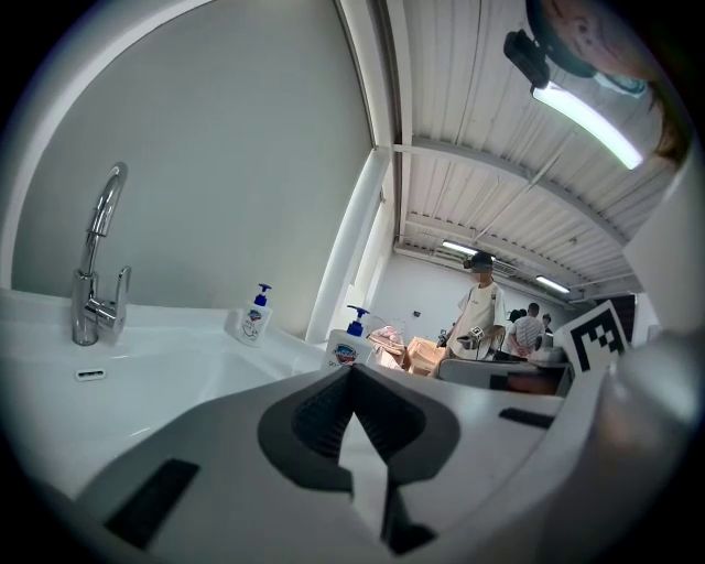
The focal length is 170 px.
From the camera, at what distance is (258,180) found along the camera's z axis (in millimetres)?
549

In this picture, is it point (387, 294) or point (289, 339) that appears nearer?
point (289, 339)

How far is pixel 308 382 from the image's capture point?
7.9cm

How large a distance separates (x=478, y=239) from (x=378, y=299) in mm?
2526

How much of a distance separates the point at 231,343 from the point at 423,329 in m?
4.043

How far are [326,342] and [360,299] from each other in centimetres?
106.5

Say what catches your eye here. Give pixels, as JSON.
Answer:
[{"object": "chrome faucet", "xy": [84, 314]}, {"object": "person", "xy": [481, 314]}]

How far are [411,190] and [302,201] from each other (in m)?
2.367

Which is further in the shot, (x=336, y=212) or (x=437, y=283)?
(x=437, y=283)

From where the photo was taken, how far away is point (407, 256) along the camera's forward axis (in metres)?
3.941

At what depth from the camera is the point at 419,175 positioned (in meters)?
2.137

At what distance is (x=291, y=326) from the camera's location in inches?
44.46

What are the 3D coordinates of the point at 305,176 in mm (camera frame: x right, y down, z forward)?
(-261, -582, 804)

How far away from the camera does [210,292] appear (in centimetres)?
50.6

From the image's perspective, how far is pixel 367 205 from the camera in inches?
57.09

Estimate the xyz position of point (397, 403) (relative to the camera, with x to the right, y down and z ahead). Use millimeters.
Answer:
(21, 57, 67)

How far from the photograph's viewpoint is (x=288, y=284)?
975mm

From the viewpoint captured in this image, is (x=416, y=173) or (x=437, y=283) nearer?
(x=416, y=173)
